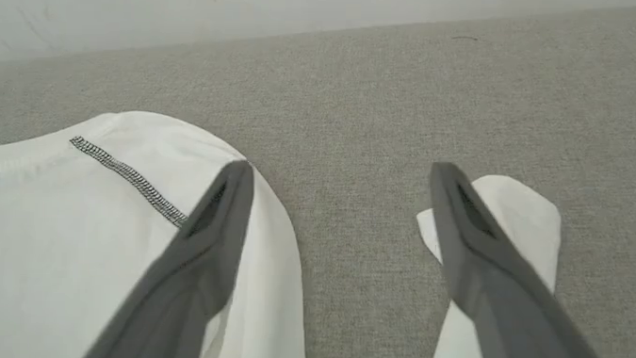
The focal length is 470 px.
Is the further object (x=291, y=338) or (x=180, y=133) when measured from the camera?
(x=180, y=133)

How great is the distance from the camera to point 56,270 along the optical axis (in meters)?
0.261

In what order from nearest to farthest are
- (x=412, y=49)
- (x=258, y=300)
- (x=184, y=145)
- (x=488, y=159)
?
1. (x=258, y=300)
2. (x=488, y=159)
3. (x=184, y=145)
4. (x=412, y=49)

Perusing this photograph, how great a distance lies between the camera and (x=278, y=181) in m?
0.282

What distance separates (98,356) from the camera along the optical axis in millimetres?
67

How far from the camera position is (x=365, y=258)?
238 millimetres

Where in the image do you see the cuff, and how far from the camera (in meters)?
(515, 210), 0.230 meters

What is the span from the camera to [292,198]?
0.271 m

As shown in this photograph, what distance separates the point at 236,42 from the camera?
1.456ft

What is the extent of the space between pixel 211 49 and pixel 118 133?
0.141 metres

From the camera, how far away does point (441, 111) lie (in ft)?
1.005

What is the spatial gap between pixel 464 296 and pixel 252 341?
13.6 cm

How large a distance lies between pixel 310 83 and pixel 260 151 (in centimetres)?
8.2

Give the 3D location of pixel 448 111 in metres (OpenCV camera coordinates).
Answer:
(0.088, -0.045, 0.305)

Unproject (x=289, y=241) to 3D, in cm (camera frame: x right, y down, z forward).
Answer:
(-1.4, 3.2, 24.6)

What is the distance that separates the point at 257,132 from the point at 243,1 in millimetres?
301

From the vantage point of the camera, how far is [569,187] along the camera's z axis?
9.75 inches

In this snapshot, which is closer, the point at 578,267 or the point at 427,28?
the point at 578,267
